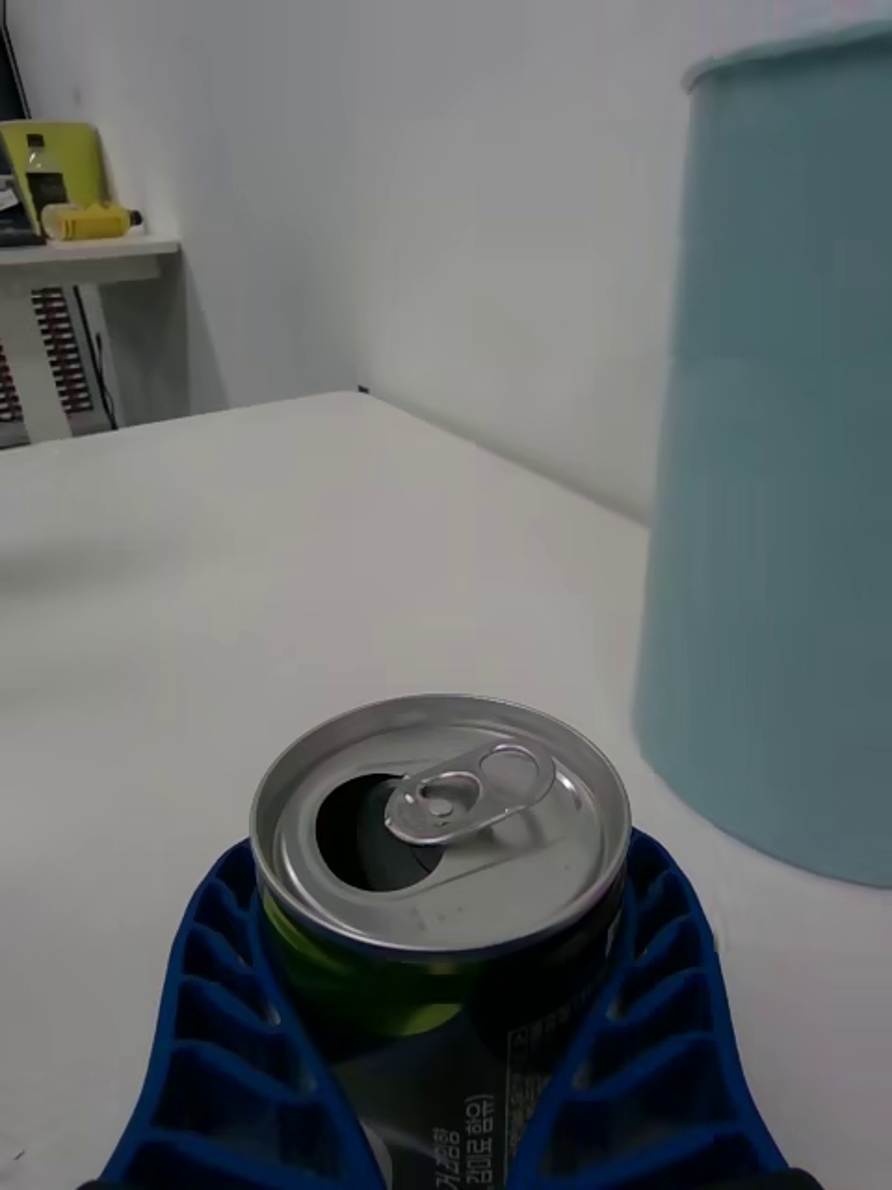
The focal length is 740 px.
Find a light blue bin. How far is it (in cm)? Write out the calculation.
Pixel: (766, 672)
Edge pixels: (763, 49), (763, 848)
Apparent size = 848 − 49 = 799 px
Real size ≈ 22.2 cm
Depth = focal length × real size ÷ apparent size = 740 × 22.2 ÷ 799 = 20.6 cm
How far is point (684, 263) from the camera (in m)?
0.208
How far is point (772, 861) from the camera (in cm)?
24.0
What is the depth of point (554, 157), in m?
0.464
